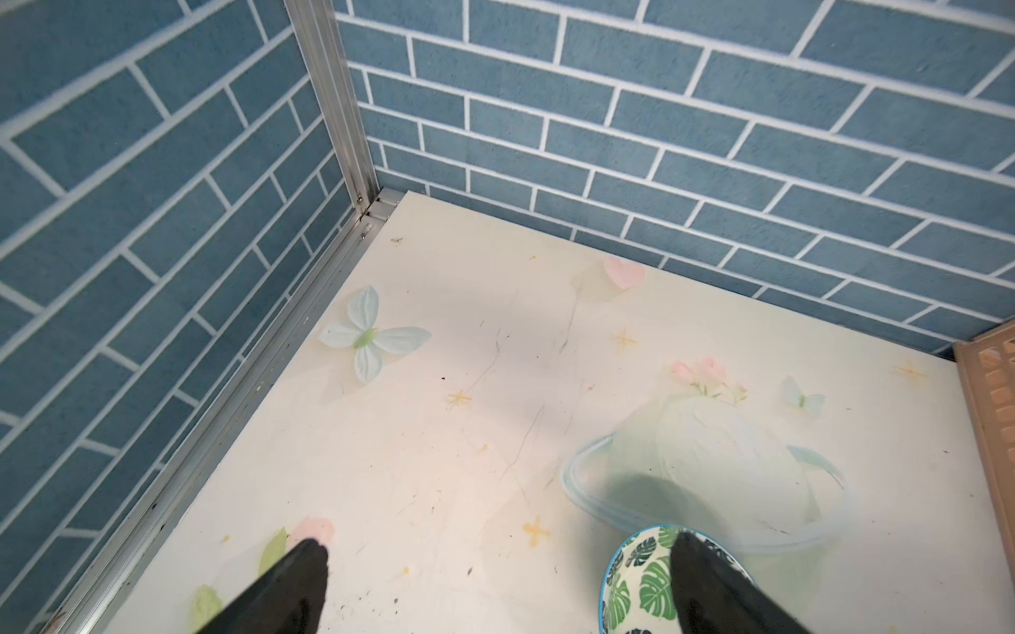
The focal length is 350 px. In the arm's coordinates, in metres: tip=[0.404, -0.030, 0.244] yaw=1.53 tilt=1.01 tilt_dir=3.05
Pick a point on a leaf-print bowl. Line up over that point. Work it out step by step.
Leaf-print bowl: pixel (636, 595)
Where the gripper would land: (473, 551)
Gap right in the picture ≈ 0.127 m
Gap up in the picture ≈ -0.028 m
Picture right, in the arm's axes = (cos(yaw), sin(yaw)) = (cos(1.53), sin(1.53)) = (0.041, 0.999)
Picture up, in the arm's axes = (-sin(yaw), cos(yaw)) = (-0.999, 0.041)
Move = gap right × picture right + gap up × picture up = 0.127 × (0.041, 0.999) + (-0.028) × (-0.999, 0.041) = (0.033, 0.126) m
New position = tip + move = (0.404, -0.030) + (0.033, 0.126) = (0.437, 0.096) m
Distance to move = √(0.033² + 0.126²) = 0.130 m
Lined up before moving (within 0.02 m)? 0.130 ≥ 0.02, so no
